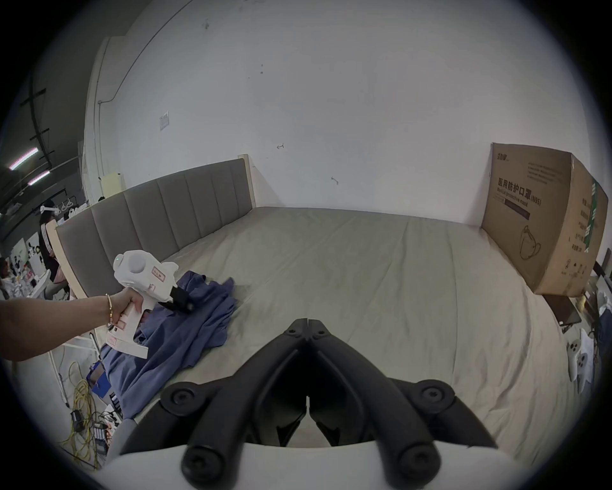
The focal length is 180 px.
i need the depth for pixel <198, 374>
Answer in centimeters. 24.8
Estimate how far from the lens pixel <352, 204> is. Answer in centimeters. 101.7
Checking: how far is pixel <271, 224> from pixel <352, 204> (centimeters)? 47.5
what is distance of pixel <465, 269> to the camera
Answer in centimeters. 43.7
